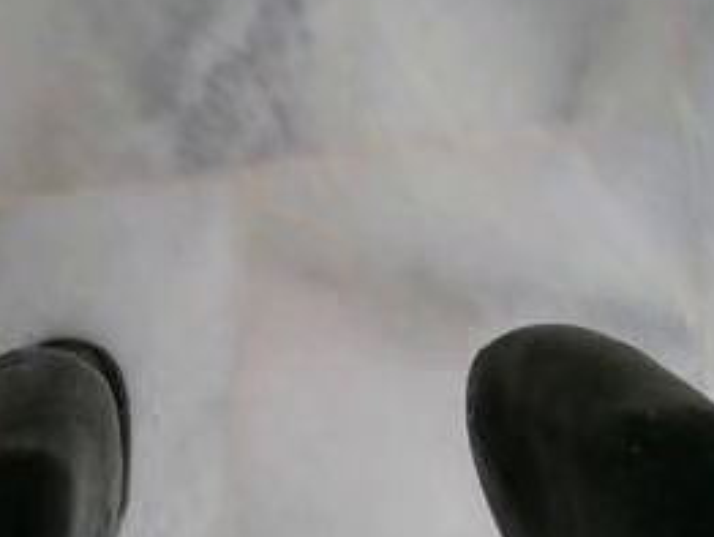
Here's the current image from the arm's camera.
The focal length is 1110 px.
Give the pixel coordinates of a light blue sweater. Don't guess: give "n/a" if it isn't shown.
n/a

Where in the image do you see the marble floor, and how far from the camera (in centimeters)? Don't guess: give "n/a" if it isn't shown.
[380, 1], 63.4 cm

